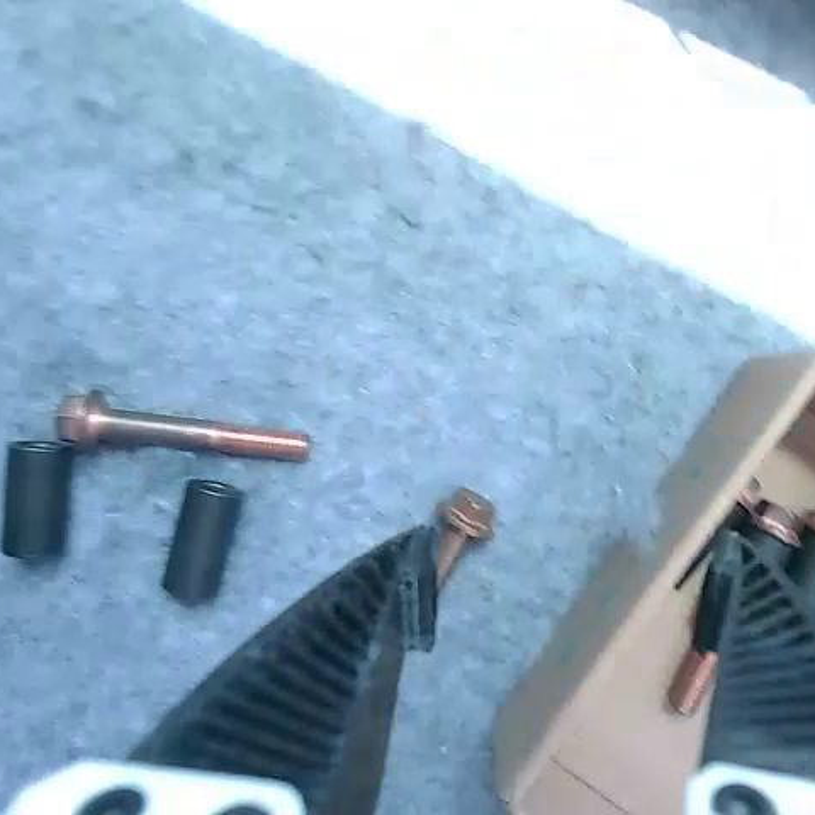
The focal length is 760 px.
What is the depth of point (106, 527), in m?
0.25
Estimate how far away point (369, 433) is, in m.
0.26
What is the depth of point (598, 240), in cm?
26.0
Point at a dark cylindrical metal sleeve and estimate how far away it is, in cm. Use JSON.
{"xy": [39, 466], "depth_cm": 23.6}
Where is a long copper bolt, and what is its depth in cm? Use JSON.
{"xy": [89, 423], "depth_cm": 23.7}
